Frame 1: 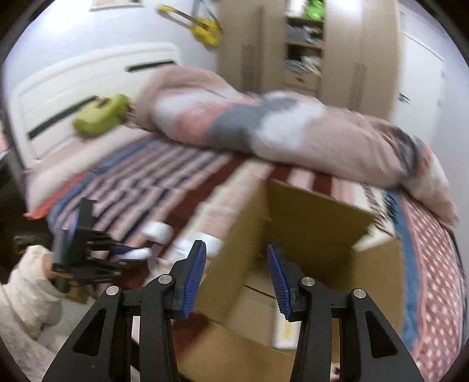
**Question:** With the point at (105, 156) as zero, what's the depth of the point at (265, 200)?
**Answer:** -39.9 centimetres

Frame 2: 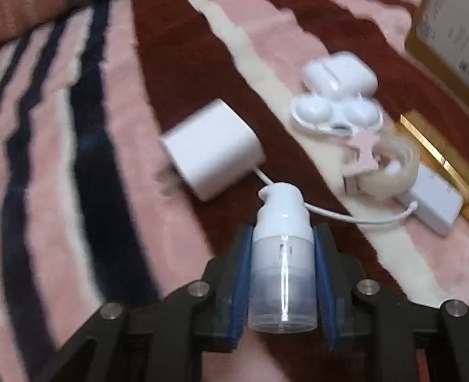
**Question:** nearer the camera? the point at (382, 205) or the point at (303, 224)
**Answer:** the point at (303, 224)

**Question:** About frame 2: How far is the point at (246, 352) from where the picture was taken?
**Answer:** 11.7 centimetres

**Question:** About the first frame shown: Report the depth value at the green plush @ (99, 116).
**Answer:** 61.0 centimetres

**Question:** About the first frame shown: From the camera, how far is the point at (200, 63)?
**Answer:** 162.4 centimetres

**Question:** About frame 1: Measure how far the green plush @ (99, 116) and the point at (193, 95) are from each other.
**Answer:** 47.1 centimetres

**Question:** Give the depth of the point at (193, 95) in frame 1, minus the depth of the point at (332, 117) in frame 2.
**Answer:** 57.5 centimetres

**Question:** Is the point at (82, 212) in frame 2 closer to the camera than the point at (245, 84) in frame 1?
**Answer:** yes

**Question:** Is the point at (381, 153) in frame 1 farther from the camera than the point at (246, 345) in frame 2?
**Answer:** yes

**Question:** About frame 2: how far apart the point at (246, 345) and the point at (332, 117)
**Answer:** 13.9 centimetres

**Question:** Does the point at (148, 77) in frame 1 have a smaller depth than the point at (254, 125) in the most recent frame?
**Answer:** no

